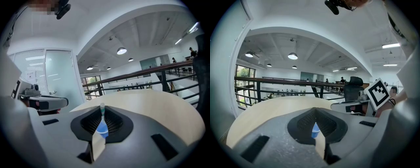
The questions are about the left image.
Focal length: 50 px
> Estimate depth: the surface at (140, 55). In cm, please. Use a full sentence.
In camera coordinates, the surface at (140, 55) has a depth of 466.3 cm.
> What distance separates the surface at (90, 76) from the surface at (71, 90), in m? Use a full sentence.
The vector from the surface at (90, 76) to the surface at (71, 90) has a length of 4.766 m.
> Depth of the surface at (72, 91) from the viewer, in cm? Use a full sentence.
Along the camera's viewing axis, the surface at (72, 91) is 144.6 cm out.
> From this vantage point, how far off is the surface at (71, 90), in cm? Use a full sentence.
The surface at (71, 90) is at a depth of 144.2 cm.
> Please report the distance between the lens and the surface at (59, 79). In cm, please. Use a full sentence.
In camera coordinates, the surface at (59, 79) has a depth of 117.1 cm.
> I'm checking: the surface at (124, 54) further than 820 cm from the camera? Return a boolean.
False
